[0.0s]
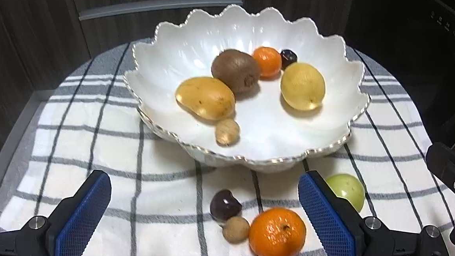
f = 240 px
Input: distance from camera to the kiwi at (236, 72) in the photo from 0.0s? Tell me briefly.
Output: About 28.1cm from the camera.
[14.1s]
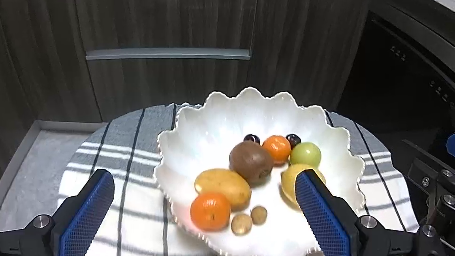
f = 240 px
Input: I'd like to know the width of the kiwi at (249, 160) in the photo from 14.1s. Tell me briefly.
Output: Best guess: 6.2cm.
